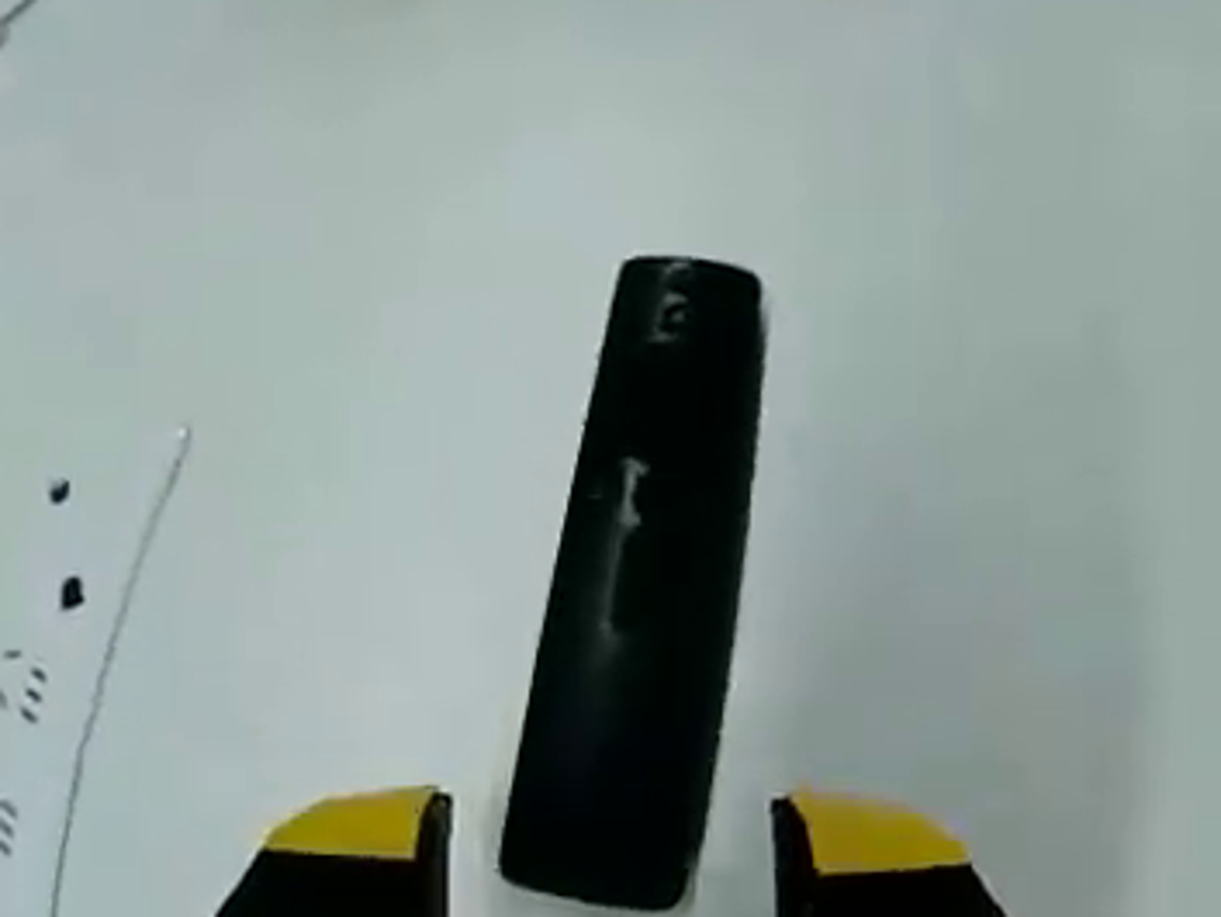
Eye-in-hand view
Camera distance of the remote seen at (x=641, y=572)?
about 0.160 meters
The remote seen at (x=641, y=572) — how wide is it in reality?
about 0.042 meters
